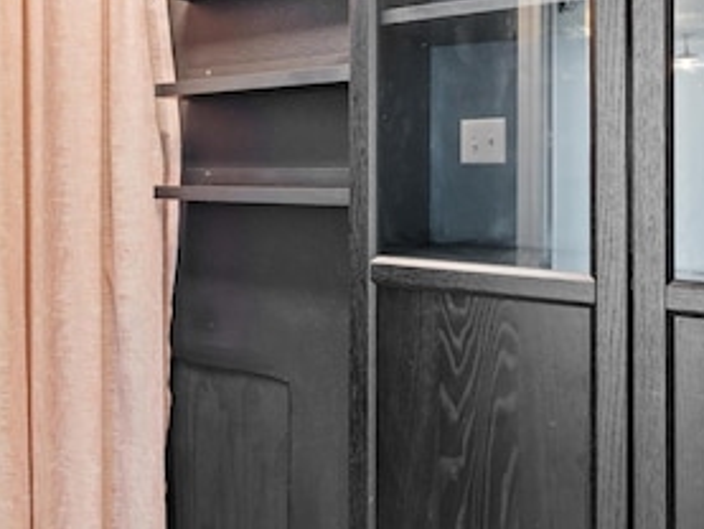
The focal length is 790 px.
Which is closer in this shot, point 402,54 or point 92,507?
point 402,54

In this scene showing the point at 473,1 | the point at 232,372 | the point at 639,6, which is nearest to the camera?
the point at 639,6

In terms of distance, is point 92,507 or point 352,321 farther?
point 92,507

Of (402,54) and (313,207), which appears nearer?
(402,54)

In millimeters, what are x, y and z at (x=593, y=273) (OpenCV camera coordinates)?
(332, 7, 1192)

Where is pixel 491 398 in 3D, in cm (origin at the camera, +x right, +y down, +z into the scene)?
(21, 20, 130)

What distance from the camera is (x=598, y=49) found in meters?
1.14

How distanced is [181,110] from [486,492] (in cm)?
113

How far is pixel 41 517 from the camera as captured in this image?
168cm

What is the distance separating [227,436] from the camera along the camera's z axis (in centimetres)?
193

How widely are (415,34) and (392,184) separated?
0.86ft

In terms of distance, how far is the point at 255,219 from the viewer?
1853 millimetres

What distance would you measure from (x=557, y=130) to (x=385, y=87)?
0.29 metres

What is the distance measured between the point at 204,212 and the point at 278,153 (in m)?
0.26

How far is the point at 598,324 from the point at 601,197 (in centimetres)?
18

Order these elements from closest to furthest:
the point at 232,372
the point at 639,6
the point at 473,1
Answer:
the point at 639,6, the point at 473,1, the point at 232,372

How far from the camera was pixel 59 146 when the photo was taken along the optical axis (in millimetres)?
1635

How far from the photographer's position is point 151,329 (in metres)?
1.82

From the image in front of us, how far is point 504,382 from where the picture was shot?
1286 millimetres

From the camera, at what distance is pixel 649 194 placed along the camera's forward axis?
113 cm

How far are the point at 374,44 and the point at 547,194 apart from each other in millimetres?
372

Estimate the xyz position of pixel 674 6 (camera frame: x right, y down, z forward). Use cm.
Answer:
(43, -35, 112)

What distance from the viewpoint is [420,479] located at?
54.0 inches
